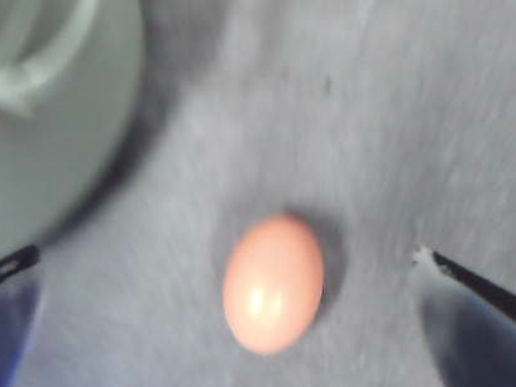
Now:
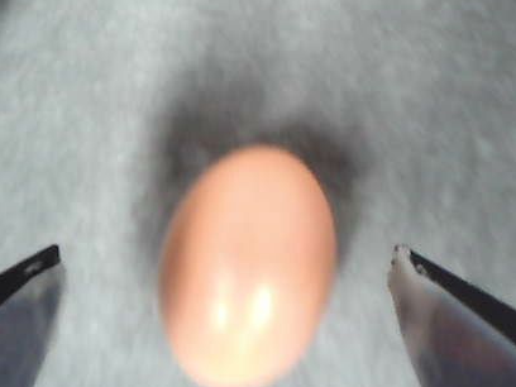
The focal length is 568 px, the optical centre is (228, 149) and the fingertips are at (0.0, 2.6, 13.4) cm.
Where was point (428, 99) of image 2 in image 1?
[384, 195]
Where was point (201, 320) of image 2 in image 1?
[245, 316]
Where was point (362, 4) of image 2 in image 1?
[344, 146]
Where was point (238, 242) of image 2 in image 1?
[266, 267]
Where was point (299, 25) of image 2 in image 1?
[309, 158]
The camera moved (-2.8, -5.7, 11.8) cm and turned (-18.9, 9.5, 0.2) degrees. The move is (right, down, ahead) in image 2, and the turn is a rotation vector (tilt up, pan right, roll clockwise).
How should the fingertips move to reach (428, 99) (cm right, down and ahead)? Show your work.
Match in image 1: (384, 195)
Lens distortion: small
With the camera's turn undone = (384, 195) rotated by (18.9, -9.5, -0.2) degrees = (288, 5)
Shift in x = 288 - 428 = -140 px
Pixels from centre = 288 - 228 = 60 px
Depth = (focal length × move right - pixels from centre × move ahead) / shift = (568 × (-2.8) - 60 × 11.8) / (-140) = (-1590.4 - 708) / (-140) = -2298.4 / (-140) = 16.4 cm
Right of the camera = (x - centre x) × depth / focal length = (428 - 228) × 16.4 / 568 = 5.8 cm
Down from the camera = (y - centre y) × depth / focal length = (99 - 149) × 16.4 / 568 = -1.4 cm
From the fingertips = (right, down, depth) - fingertips = (5.8, -1.4, 16.4) - (0.0, 2.6, 13.4) = (5.8, -4.0, 3.0) cm
Between the fingers? no
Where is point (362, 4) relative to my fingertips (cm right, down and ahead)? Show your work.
Match in image 1: (344, 146)
Lens distortion: small
With the camera's turn undone = (344, 146) rotated by (18.9, -9.5, -0.2) degrees = (251, -47)
Shift in x = 251 - 362 = -111 px
Pixels from centre = 251 - 228 = 23 px
Depth = (focal length × move right - pixels from centre × move ahead) / shift = (568 × (-2.8) - 23 × 11.8) / (-111) = (-1590.4 - 271.4) / (-111) = -1861.8 / (-111) = 16.8 cm
Right of the camera = (x - centre x) × depth / focal length = (362 - 228) × 16.8 / 568 = 4.0 cm
Down from the camera = (y - centre y) × depth / focal length = (4 - 149) × 16.8 / 568 = -4.3 cm
From the fingertips = (right, down, depth) - fingertips = (4.0, -4.3, 16.8) - (0.0, 2.6, 13.4) = (4.0, -6.9, 3.4) cm
Between the fingers? no
